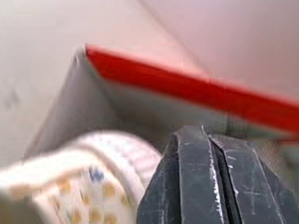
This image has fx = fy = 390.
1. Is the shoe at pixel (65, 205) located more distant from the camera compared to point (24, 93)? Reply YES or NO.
NO.
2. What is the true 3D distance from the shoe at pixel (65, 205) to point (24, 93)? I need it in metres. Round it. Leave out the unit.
0.13
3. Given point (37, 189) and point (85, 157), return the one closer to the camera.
point (37, 189)
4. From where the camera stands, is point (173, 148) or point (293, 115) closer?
point (173, 148)
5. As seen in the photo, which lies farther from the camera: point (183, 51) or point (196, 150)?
point (183, 51)
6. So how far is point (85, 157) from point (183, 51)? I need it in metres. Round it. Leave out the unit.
0.13
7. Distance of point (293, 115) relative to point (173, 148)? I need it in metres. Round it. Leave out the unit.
0.09
